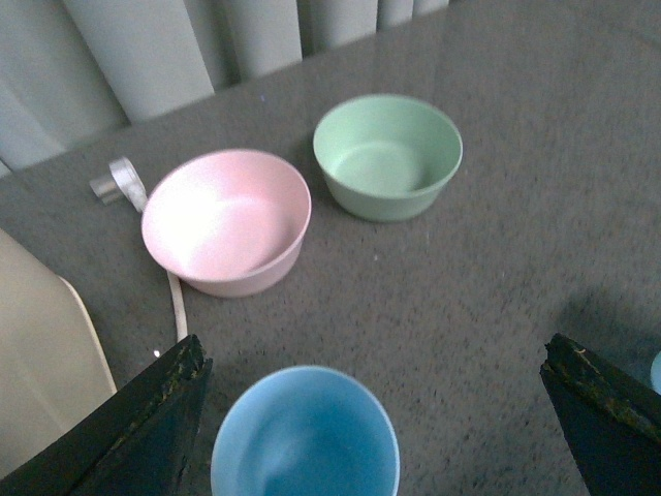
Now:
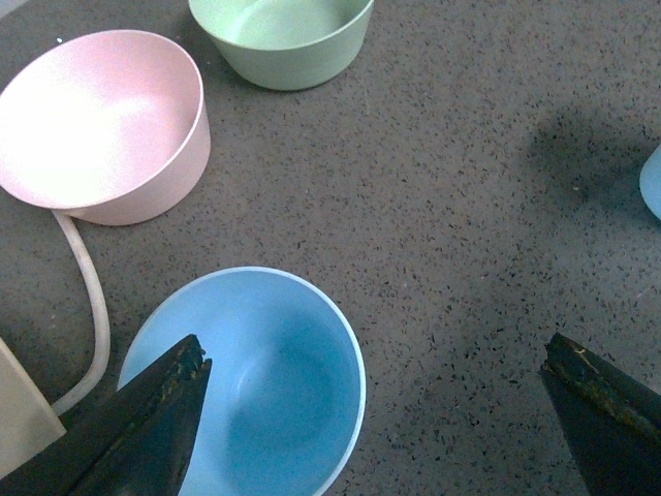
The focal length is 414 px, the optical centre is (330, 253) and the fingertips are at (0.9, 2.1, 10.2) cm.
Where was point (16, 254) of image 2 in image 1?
[129, 297]
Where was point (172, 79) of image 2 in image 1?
[286, 194]
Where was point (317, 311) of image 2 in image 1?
[361, 408]
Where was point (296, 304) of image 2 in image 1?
[345, 399]
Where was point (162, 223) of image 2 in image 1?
[247, 302]
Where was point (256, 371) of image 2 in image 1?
[295, 447]
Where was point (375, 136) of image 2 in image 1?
[432, 274]
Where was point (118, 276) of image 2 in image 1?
[202, 336]
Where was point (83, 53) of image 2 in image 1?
[227, 161]
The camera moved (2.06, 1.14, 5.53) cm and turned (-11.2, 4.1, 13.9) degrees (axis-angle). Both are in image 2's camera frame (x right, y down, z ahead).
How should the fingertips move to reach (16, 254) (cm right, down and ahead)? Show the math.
Same point in image 1: (129, 297)
Lens distortion: small
Corrected for the turn = (129, 297) rotated by (11.2, -4.1, -13.9) degrees = (101, 269)
Parallax in x = 101 - 16 = 85 px
Pixels from centre = 101 - 330 = -229 px
Depth = (focal length * move right - pixels from centre * move ahead) / parallax = (414 * 2.06 - (-229) * 5.53) / 85 = (852.84 - (-1266.37)) / 85 = 2119.21 / 85 = 24.9 cm
Right of the camera: about -19.2 cm
Down from the camera: about 0.0 cm
Offset = (right, down, depth) - fingertips = (-19.2, 0.0, 24.9) - (0.9, 2.1, 10.2) = (-20.1, -2.1, 14.7) cm
If I closed now, would that point be between the fingertips? no
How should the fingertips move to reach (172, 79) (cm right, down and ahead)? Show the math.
Same point in image 1: (286, 194)
Lens distortion: small
Corrected for the turn = (286, 194) rotated by (11.2, -4.1, -13.9) degrees = (229, 125)
Parallax in x = 229 - 172 = 57 px
Pixels from centre = 229 - 330 = -101 px
Depth = (focal length * move right - pixels from centre * move ahead) / parallax = (414 * 2.06 - (-101) * 5.53) / 57 = (852.84 - (-558.53)) / 57 = 1411.37 / 57 = 24.8 cm
Right of the camera = (x - centre x) * depth / focal length = (172 - 330) * 24.8 / 414 = -9.5 cm
Down from the camera = (y - centre y) * depth / focal length = (79 - 253) * 24.8 / 414 = -10.4 cm
Offset = (right, down, depth) - fingertips = (-9.5, -10.4, 24.8) - (0.9, 2.1, 10.2) = (-10.4, -12.5, 14.6) cm
If I closed now, would that point be between the fingertips? no
